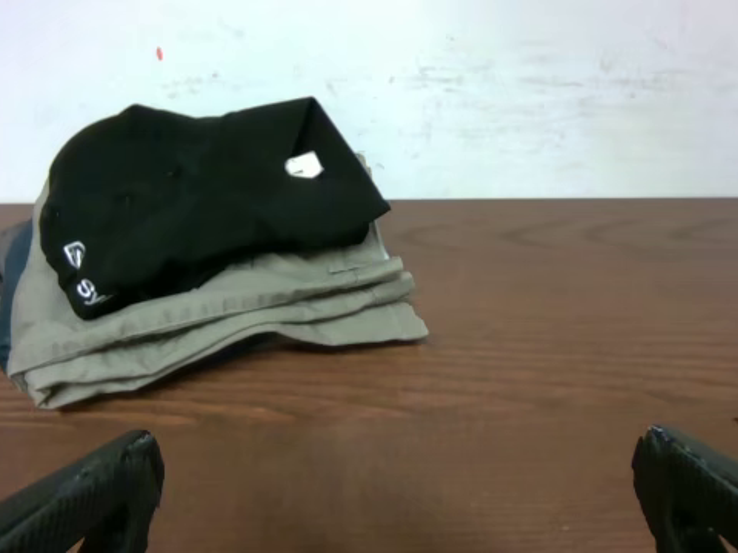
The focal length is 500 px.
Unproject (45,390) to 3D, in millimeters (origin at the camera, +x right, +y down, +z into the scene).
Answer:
(-193, 69, 309)

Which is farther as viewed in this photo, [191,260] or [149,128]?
[149,128]

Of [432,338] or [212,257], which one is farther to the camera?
[432,338]

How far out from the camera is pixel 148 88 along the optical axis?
21.68 inches

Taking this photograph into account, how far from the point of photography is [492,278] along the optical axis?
1.502 feet

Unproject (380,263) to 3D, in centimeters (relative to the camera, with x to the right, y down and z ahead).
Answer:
(0.9, -1.0, 37.9)

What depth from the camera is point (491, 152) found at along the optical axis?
0.584 m

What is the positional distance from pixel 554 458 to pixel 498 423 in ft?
0.129

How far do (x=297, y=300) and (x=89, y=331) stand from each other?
0.126 m

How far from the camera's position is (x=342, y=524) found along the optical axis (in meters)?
0.257

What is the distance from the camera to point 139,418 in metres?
0.322

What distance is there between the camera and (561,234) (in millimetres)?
535

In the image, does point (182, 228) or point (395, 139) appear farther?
point (395, 139)

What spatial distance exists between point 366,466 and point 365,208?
0.637 feet

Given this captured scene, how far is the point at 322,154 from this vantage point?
0.412m

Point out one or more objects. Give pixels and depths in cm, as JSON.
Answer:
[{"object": "khaki garment", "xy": [243, 307], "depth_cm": 33.2}, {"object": "black folded garment", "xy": [196, 200], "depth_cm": 34.2}]

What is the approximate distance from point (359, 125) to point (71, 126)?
0.320m

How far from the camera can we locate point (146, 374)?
1.041 feet
